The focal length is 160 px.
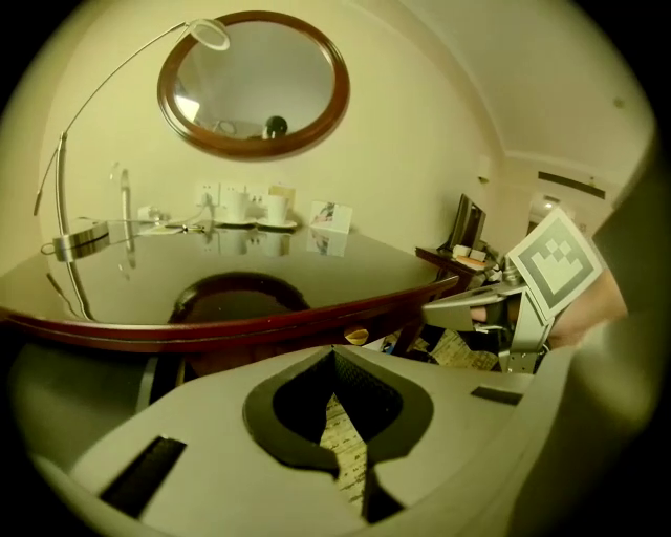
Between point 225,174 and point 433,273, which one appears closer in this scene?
point 433,273

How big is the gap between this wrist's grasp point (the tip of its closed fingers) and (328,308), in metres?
0.06

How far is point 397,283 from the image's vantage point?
0.836ft

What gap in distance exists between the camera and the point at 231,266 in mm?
210

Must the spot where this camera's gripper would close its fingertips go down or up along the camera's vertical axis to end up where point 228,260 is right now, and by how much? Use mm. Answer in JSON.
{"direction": "up", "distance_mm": 62}

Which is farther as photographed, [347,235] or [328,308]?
[347,235]

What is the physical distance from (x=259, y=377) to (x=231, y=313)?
0.276ft

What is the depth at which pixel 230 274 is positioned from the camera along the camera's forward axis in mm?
191

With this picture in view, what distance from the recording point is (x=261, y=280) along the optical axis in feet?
0.64

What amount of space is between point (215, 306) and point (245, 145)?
0.61 m

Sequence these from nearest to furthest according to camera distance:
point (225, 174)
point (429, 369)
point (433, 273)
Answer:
point (429, 369) → point (433, 273) → point (225, 174)

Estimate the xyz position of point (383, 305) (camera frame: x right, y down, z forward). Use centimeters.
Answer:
(7.4, 5.6, 21.3)

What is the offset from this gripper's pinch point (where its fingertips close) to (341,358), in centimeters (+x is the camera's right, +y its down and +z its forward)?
(-0.1, 0.5, -1.7)

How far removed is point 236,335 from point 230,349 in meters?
0.02

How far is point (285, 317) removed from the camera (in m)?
0.14

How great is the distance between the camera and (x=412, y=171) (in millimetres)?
848

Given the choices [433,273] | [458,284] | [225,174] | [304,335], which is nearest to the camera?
[304,335]

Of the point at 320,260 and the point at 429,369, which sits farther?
the point at 320,260

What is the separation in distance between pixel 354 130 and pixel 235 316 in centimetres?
86.3

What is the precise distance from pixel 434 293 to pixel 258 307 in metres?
0.33

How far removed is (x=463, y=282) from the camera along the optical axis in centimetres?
81.8

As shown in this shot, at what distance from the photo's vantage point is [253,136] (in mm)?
456

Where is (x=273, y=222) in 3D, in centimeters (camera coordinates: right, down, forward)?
(-19.3, -14.6, 51.1)

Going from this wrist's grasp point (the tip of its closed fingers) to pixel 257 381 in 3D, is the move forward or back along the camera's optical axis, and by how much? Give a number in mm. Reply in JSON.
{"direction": "back", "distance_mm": 45}

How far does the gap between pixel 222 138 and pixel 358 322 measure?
70.5 cm

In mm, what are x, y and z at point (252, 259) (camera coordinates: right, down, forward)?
(-129, -11, 248)

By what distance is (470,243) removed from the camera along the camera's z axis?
1234 mm
